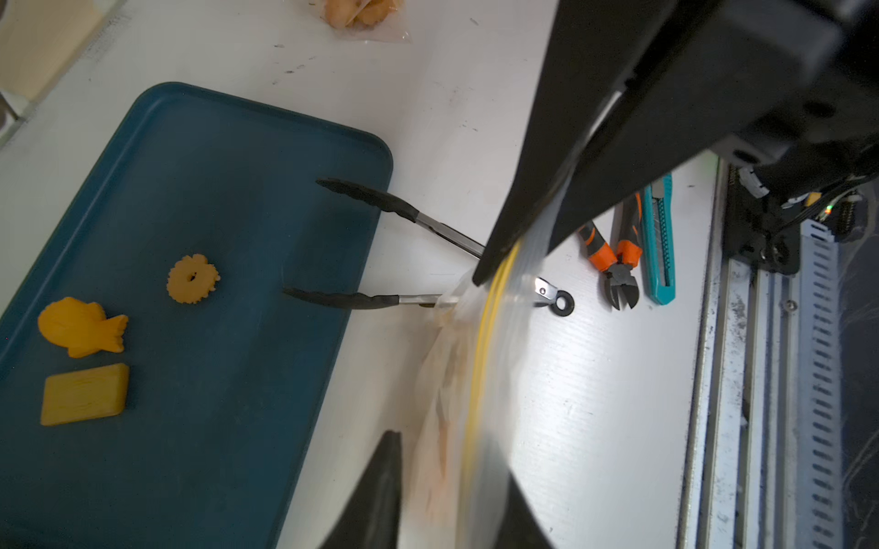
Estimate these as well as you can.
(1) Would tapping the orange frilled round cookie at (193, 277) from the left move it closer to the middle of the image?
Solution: Yes.
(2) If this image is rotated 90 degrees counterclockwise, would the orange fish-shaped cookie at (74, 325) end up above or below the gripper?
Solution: Below.
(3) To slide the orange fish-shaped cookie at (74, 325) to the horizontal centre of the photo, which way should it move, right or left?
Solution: Right.
